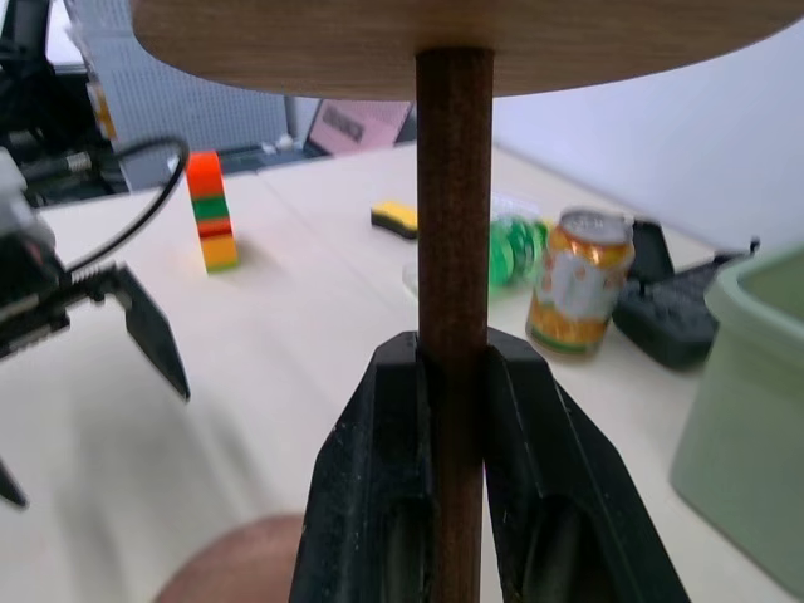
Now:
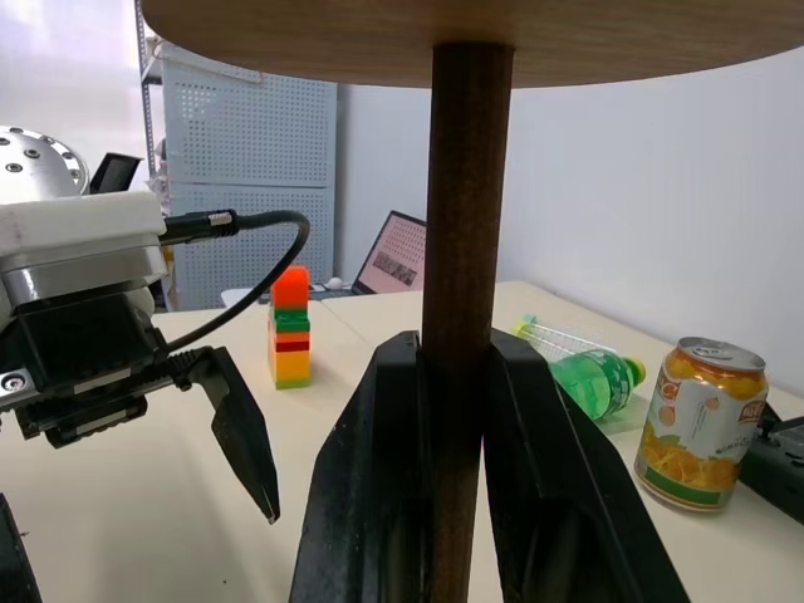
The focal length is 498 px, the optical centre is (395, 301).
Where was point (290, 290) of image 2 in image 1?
[205, 180]
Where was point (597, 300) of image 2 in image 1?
[535, 155]
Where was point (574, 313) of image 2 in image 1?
[511, 170]
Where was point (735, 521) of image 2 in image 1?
[604, 367]
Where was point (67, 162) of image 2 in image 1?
out of view
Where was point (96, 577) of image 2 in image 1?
[52, 455]
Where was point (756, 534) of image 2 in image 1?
[614, 375]
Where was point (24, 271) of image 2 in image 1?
out of view
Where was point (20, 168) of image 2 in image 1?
out of view
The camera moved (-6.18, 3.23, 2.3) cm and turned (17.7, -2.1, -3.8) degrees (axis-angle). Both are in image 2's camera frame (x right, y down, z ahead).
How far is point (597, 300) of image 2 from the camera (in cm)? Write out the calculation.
Match in image 1: (535, 155)
Lens distortion: small
Corrected for the turn = (535, 155) rotated by (-17.7, 2.1, 3.8) degrees = (553, 322)
Shift in x = 553 - 597 = -44 px
Pixels from centre = 553 - 395 = 158 px
Depth = (focal length * move right - pixels from centre * move ahead) / shift = (498 * (-6.18) - 158 * 2.3) / (-44) = (-3077.64 - 363.4) / (-44) = -3441.04 / (-44) = 78.2 cm
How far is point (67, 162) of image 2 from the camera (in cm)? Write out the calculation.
Match in image 1: out of view, so can't triangulate
Estimated depth ~ 22.1 cm
